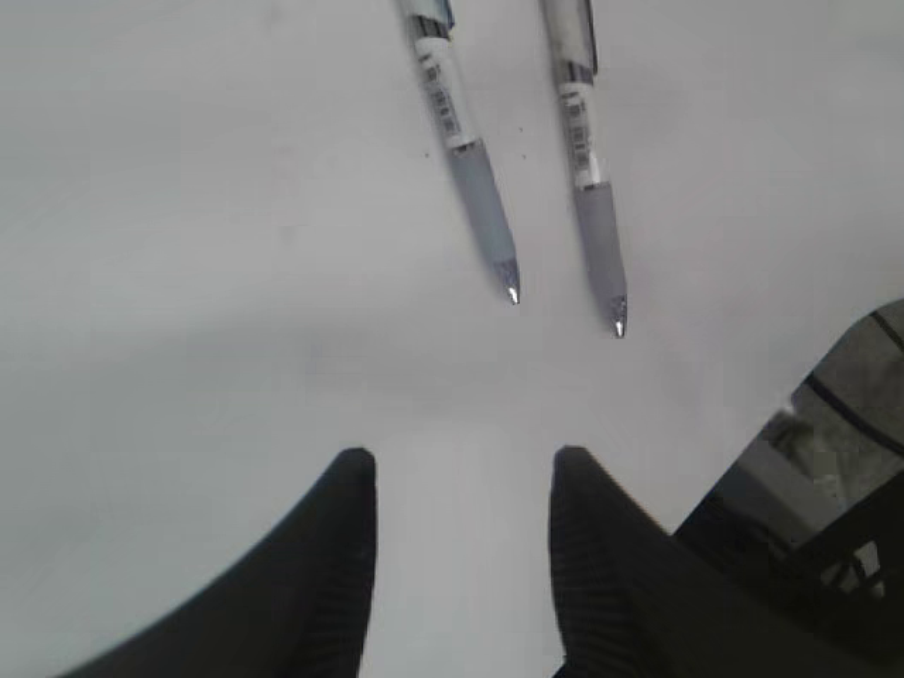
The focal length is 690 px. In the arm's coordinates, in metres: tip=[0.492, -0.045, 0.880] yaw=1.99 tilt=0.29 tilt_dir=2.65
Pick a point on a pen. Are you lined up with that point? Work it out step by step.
Pen: pixel (482, 182)
Going straight down, the gripper lands at: (382, 345)
Error right in the picture ≈ 0.033 m
Error up in the picture ≈ 0.053 m
Picture right, in the arm's axes = (cos(yaw), sin(yaw)) = (cos(1.99), sin(1.99)) = (-0.407, 0.913)
Picture up, in the arm's axes = (-sin(yaw), cos(yaw)) = (-0.913, -0.407)
Move = error right × picture right + error up × picture up = 0.033 × (-0.407, 0.913) + 0.053 × (-0.913, -0.407) = (-0.062, 0.009) m
Target = tip + move = (0.492, -0.045) + (-0.062, 0.009) = (0.430, -0.036) m
Distance to move = √((-0.062)² + 0.009²) = 0.063 m
Lined up (within 0.02 m)? 0.063 ≥ 0.02, so no
